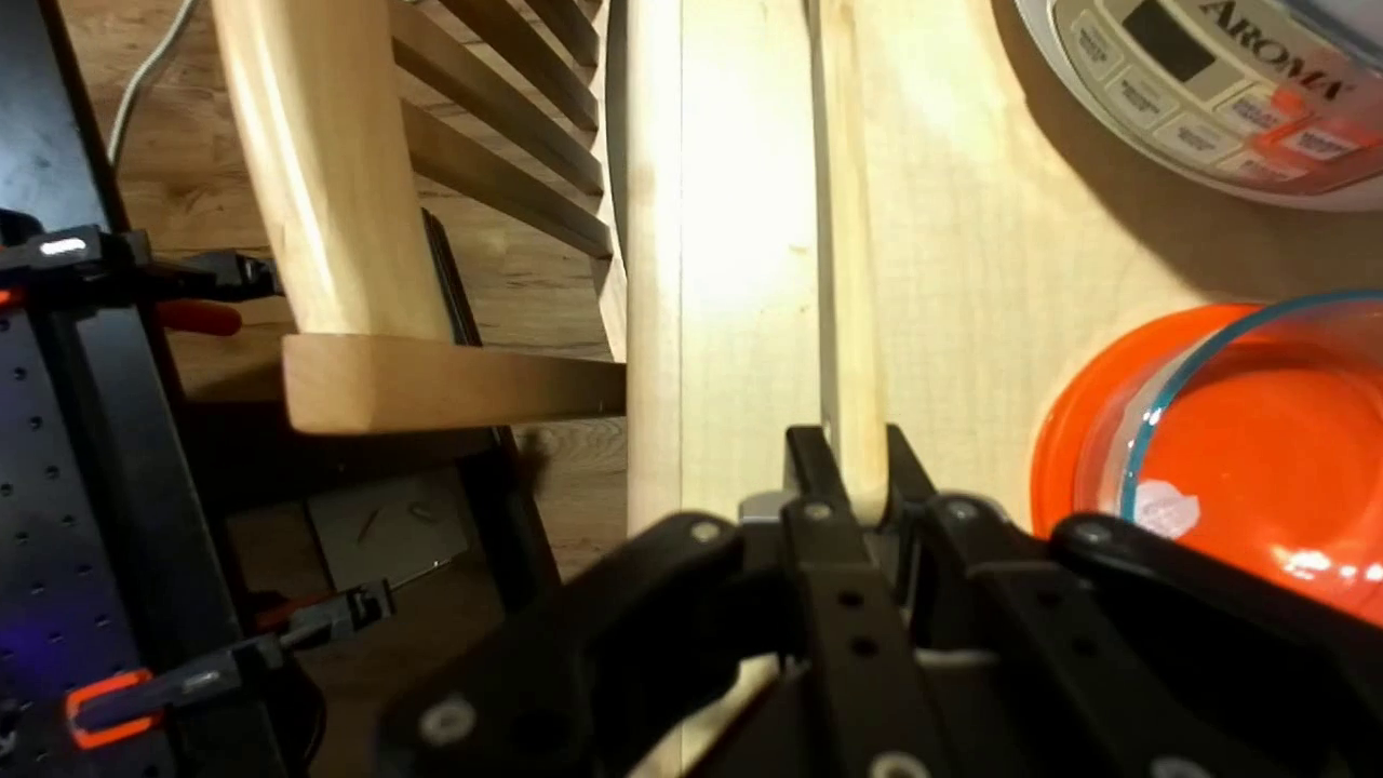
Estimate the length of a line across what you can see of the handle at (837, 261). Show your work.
True size ≈ 1.2 cm
Edge pixels: (817, 263), (872, 258)
Apparent size = √((872 - 817)² + (263 - 258)²) = 55 px
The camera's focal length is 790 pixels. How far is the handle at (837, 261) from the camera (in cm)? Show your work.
Distance from the camera = focal length · true size / apparent size = 790 · 1.2 / 55 = 17.2 cm
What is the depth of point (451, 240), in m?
1.337
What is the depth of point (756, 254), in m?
0.355
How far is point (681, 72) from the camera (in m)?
0.358
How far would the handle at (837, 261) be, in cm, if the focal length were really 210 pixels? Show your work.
Distance from the camera = focal length · true size / apparent size = 210 · 1.2 / 55 = 4.6 cm
